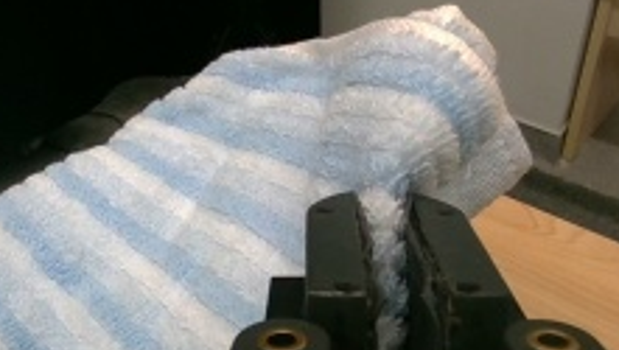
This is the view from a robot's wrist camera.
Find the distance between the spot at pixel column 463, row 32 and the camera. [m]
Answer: Its depth is about 0.16m.
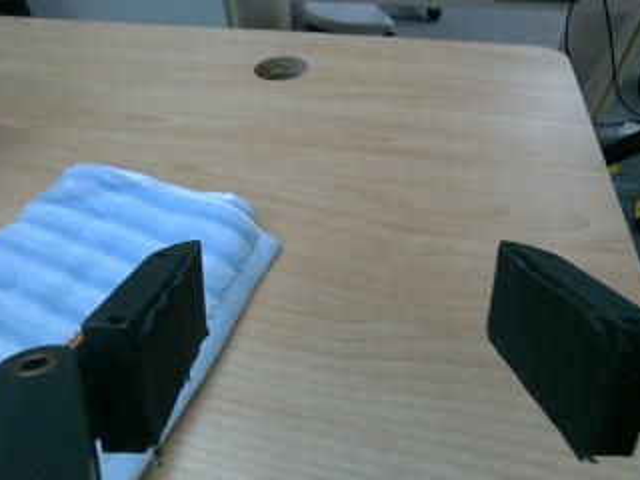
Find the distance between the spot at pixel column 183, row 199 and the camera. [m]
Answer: Its depth is about 0.23m.
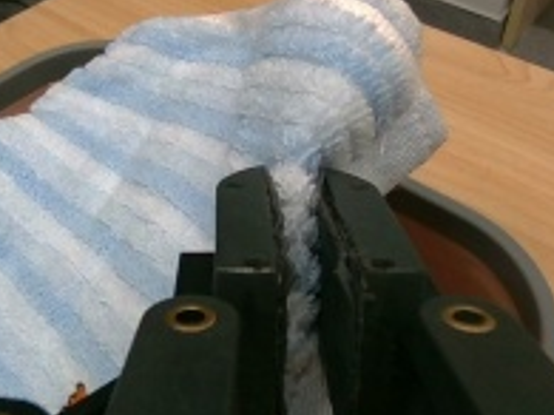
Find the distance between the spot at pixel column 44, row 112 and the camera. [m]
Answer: Its depth is about 0.17m.
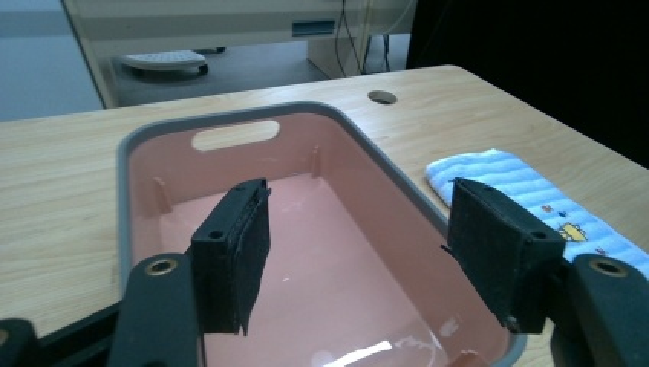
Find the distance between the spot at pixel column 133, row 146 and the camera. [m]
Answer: Its depth is about 0.26m.
